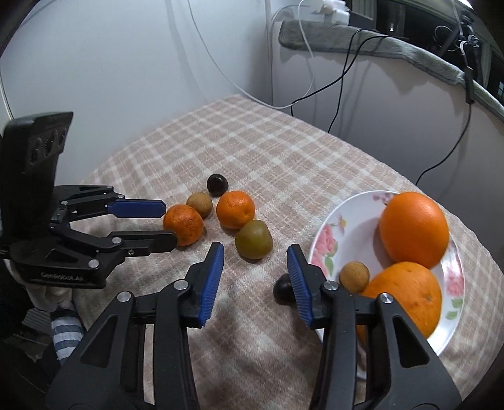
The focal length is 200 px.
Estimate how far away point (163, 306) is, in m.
0.061
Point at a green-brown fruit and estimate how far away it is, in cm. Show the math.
Pixel: (252, 241)
Endpoints: (245, 223), (260, 258)
Apparent size = sqrt((260 - 245)^2 + (258 - 223)^2) = 38 px
True size: about 3.2 cm
Distance = focal length * true size / apparent size = 200 * 3.2 / 38 = 16.8 cm
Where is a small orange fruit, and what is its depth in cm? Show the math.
Pixel: (235, 208)
Endpoints: (215, 210), (254, 210)
Apparent size = 254 - 215 = 39 px
True size: about 3.7 cm
Distance = focal length * true size / apparent size = 200 * 3.7 / 39 = 19.0 cm
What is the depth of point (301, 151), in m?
0.264
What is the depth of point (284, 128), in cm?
30.6
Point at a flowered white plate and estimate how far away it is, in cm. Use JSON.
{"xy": [347, 237], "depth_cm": 15.8}
